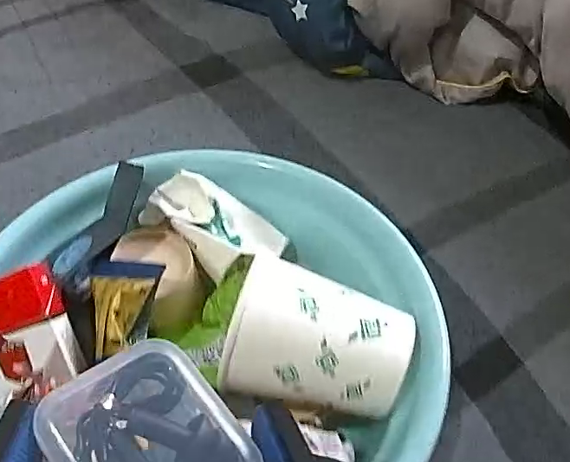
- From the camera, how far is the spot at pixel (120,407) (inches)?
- 4.0 inches
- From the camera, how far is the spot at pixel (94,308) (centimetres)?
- 26.1 centimetres
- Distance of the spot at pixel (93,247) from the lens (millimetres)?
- 292 millimetres
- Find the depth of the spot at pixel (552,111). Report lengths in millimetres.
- 557 millimetres
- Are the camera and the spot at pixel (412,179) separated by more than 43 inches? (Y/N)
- N
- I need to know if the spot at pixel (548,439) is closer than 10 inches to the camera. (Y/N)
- N
